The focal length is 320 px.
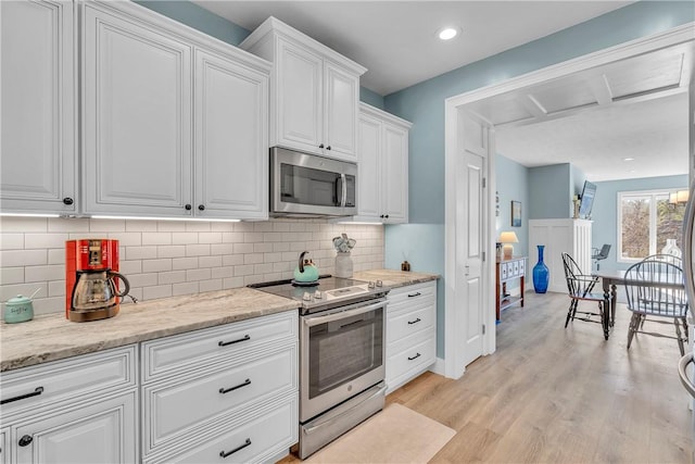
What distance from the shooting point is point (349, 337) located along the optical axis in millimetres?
2123

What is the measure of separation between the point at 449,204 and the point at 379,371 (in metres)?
1.55

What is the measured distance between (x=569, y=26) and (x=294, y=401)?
3067 millimetres

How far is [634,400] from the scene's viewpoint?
2.52 meters

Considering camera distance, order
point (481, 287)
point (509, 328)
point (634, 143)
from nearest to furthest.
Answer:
1. point (481, 287)
2. point (509, 328)
3. point (634, 143)

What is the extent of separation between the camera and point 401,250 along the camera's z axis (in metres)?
3.31

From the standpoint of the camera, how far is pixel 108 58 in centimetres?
150

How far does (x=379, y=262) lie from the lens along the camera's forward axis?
3.42 metres

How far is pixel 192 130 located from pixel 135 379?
1243mm

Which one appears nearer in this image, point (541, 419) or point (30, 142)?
point (30, 142)

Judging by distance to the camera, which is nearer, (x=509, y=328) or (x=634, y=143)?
(x=509, y=328)

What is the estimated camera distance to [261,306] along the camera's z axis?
1.72 m

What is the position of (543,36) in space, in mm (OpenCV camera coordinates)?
(1446, -1442, 2367)

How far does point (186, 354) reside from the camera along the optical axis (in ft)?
4.71

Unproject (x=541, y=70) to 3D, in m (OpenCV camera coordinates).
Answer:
(1.43, -1.19, 2.37)

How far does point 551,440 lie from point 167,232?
108 inches

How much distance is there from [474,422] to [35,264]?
9.03ft

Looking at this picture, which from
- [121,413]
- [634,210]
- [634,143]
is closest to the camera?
[121,413]

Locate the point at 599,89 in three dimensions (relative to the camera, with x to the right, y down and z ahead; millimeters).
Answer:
(1990, -1121, 2529)

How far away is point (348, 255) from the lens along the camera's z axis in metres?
2.81

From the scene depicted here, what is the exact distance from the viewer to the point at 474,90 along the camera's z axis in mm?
2750

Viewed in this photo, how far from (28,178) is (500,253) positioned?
509cm
